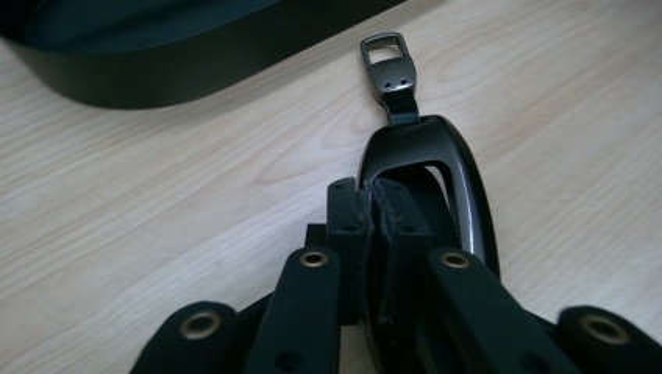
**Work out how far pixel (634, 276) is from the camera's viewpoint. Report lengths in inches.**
4.4

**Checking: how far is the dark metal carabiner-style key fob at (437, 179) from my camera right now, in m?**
0.103

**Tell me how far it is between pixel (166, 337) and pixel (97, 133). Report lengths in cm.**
13.1

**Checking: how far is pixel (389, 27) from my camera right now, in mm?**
178

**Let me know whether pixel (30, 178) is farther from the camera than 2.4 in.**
yes

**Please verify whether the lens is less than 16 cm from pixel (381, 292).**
yes

